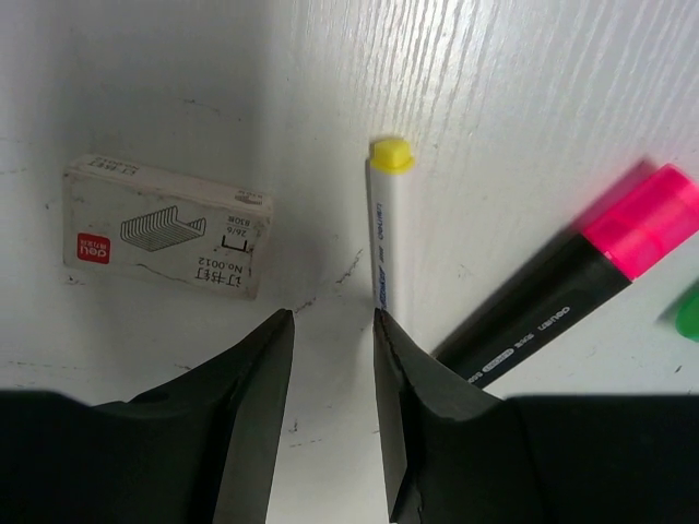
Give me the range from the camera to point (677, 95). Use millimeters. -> About 125 mm.
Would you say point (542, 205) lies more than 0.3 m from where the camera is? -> no
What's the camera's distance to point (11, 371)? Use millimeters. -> Approximately 159 mm.
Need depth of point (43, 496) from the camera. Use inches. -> I'd estimate 1.4 in.
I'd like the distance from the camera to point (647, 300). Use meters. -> Around 0.168 m.
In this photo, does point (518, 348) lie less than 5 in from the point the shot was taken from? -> no
